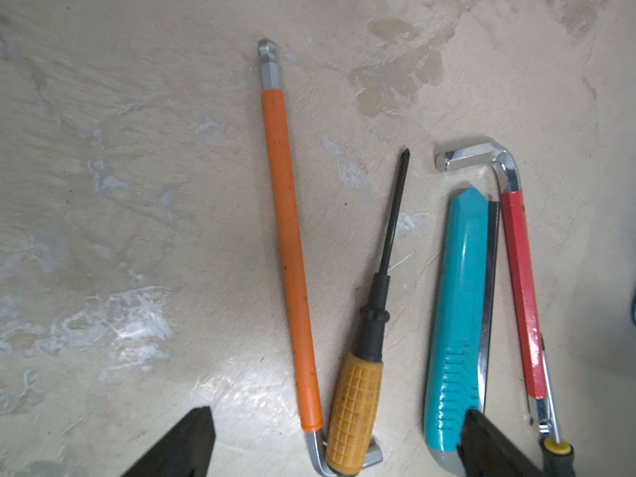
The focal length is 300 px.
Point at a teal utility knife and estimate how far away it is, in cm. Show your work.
Pixel: (460, 313)
Edges: (447, 470), (476, 189)
Span in pixels = √((476 - 447)² + (470 - 189)²) = 282 px
Real span ≈ 15.3 cm
Distance from the camera = focal length · real span / span in pixels = 300 · 15.3 / 282 = 16.3 cm
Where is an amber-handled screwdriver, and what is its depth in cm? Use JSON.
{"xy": [356, 404], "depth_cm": 14.7}
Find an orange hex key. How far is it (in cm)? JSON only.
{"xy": [290, 258], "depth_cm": 14.4}
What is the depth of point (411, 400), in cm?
17.8
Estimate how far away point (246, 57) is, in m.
0.141
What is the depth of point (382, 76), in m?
0.160
